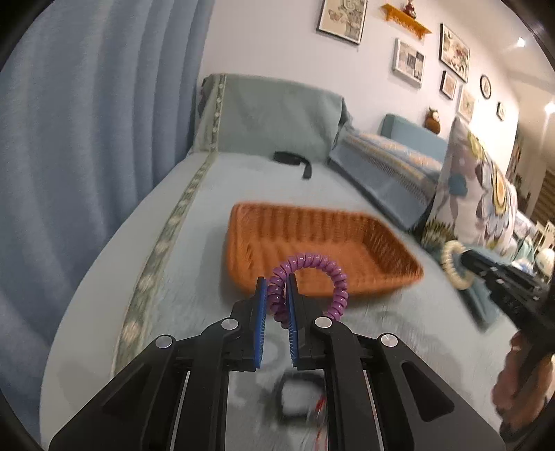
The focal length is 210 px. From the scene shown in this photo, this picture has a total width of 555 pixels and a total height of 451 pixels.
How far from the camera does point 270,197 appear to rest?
570 mm

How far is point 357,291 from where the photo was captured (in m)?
0.23

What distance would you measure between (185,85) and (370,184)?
0.95 metres

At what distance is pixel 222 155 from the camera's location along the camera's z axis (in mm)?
969

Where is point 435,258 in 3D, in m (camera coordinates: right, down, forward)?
(0.429, 0.080, 0.461)

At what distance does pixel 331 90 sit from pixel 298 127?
1.337 feet

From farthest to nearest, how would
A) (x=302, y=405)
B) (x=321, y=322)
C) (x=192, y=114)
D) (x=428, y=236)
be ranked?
(x=192, y=114)
(x=428, y=236)
(x=302, y=405)
(x=321, y=322)

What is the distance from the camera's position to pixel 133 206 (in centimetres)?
51.7

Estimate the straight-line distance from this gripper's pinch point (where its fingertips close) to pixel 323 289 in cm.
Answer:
10.8

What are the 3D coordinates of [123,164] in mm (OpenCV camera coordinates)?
(-405, -171, 436)

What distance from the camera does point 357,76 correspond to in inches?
41.80

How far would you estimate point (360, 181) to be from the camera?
0.83 meters

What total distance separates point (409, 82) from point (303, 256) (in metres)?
1.74

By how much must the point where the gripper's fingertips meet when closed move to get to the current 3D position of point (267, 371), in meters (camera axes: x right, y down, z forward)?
(-0.010, 0.114, 0.058)

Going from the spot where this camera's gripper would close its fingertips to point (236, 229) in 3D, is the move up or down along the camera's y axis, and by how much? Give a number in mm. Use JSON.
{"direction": "up", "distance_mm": 35}

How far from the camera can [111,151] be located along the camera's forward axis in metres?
0.39

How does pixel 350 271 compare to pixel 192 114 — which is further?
pixel 192 114

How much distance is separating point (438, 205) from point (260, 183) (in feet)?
1.75

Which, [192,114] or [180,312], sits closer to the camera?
[180,312]

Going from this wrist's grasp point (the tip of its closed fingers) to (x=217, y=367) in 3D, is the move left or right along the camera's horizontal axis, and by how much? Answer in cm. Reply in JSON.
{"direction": "left", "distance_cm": 1.7}

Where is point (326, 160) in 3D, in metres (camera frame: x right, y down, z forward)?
(0.272, -0.381, 1.123)

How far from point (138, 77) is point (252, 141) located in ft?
2.28

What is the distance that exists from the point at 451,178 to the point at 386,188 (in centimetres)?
28.1

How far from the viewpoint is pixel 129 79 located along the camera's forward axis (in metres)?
0.33

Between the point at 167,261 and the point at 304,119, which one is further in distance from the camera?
the point at 304,119

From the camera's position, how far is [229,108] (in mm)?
960

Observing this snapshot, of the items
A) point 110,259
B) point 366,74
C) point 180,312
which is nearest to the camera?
point 180,312
